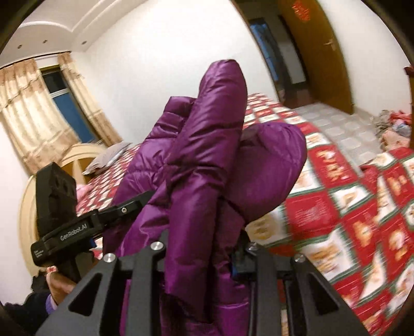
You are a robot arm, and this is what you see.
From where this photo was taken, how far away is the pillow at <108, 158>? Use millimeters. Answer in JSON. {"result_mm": 1373}
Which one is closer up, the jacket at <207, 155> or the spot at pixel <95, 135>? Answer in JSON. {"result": "jacket at <207, 155>"}
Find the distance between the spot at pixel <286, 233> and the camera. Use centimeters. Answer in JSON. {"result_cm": 20.8}
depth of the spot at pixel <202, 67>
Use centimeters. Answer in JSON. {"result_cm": 172.2}
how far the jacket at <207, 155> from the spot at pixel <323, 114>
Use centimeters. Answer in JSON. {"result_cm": 251.6}
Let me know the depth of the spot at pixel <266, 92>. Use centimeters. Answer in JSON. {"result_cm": 182.0}
